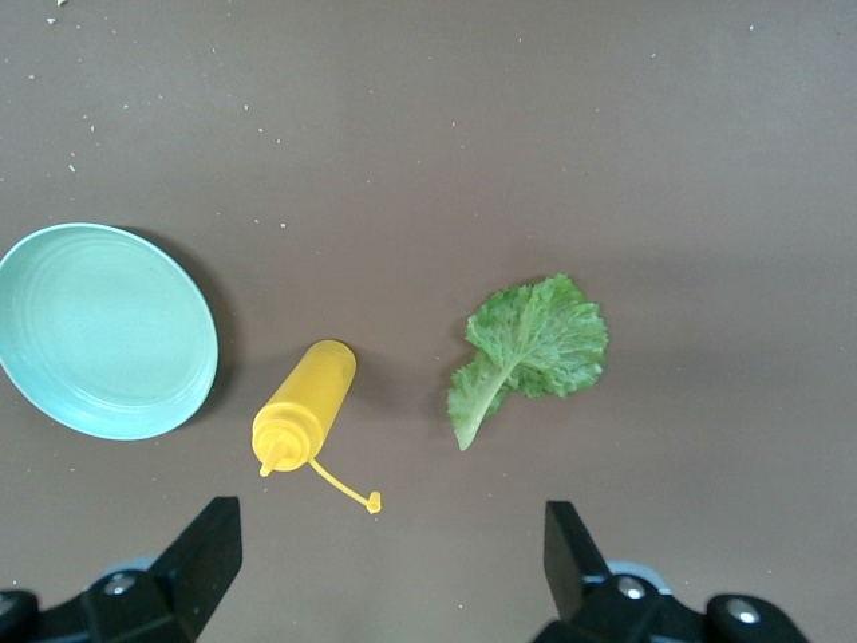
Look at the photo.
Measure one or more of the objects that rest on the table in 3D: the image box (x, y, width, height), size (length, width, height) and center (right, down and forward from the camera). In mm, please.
yellow squeeze bottle: [252, 340, 130, 174], [92, 42, 159], [-66, 62, 399] mm
green lettuce leaf: [447, 275, 161, 176], [152, 106, 34], [79, 28, 450] mm

